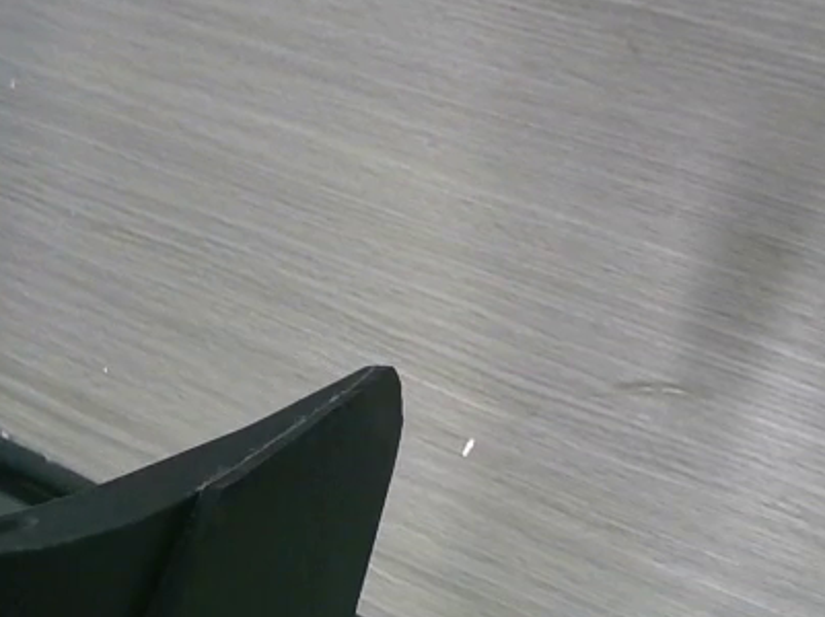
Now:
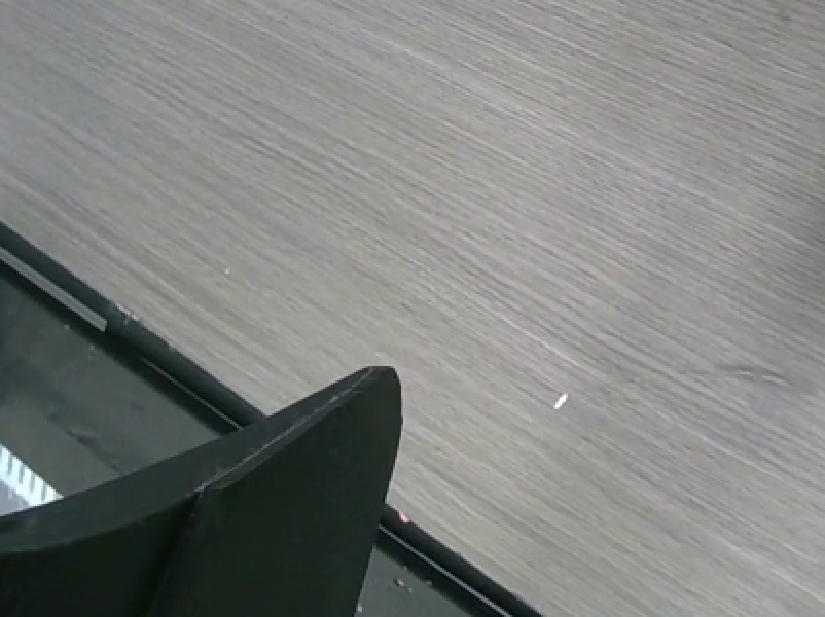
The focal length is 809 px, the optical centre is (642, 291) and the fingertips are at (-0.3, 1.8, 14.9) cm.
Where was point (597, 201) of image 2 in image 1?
[480, 243]
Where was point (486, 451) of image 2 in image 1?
[400, 512]
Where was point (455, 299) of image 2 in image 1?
[350, 361]
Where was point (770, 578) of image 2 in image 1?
[697, 589]
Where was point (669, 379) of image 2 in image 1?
[571, 406]
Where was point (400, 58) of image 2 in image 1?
[268, 130]
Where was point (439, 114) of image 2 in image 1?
[313, 179]
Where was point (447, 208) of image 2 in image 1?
[331, 271]
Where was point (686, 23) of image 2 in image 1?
[543, 64]
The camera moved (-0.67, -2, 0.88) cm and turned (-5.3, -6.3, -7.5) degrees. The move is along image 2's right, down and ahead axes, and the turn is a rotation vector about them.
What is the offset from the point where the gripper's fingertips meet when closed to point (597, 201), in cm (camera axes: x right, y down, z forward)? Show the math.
In image 1: (480, 243)
Lens distortion: small
Corrected for the turn = (480, 243) rotated by (5.3, 6.3, 7.5) degrees = (582, 154)
Disparity in y = 154 − 201 = -47 px
Pixels from centre = 154 − 291 = -137 px
Depth = (focal length × move down − pixels from centre × move ahead) ÷ disparity = (809 × (-2) − (-137) × 0.88) ÷ (-47) = (-1618 − (-120.56)) ÷ (-47) = -1497.44 ÷ (-47) = 31.9 cm
Right of the camera = (x − centre x) × depth ÷ focal length = (597 − 642) × 31.9 ÷ 809 = -1.8 cm
Down from the camera = (y − centre y) × depth ÷ focal length = (201 − 291) × 31.9 ÷ 809 = -3.5 cm
Offset = (right, down, depth) − fingertips = (-1.8, -3.5, 31.9) − (-0.3, 1.8, 14.9) = (-1.5, -5.3, 17.0) cm
Between the fingers? no
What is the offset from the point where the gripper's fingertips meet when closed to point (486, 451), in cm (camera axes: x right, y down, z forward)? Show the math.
In image 1: (400, 512)
Lens distortion: small
Corrected for the turn = (400, 512) rotated by (5.3, 6.3, 7.5) degrees = (477, 403)
Disparity in y = 403 − 451 = -48 px
Pixels from centre = 403 − 291 = 112 px
Depth = (focal length × move down − pixels from centre × move ahead) ÷ disparity = (809 × (-2) − 112 × 0.88) ÷ (-48) = (-1618 − 98.56) ÷ (-48) = -1716.56 ÷ (-48) = 35.8 cm
Right of the camera = (x − centre x) × depth ÷ focal length = (486 − 642) × 35.8 ÷ 809 = -6.9 cm
Down from the camera = (y − centre y) × depth ÷ focal length = (451 − 291) × 35.8 ÷ 809 = 7.1 cm
Offset = (right, down, depth) − fingertips = (-6.9, 7.1, 35.8) − (-0.3, 1.8, 14.9) = (-6.6, 5.3, 20.9) cm
Between the fingers? no
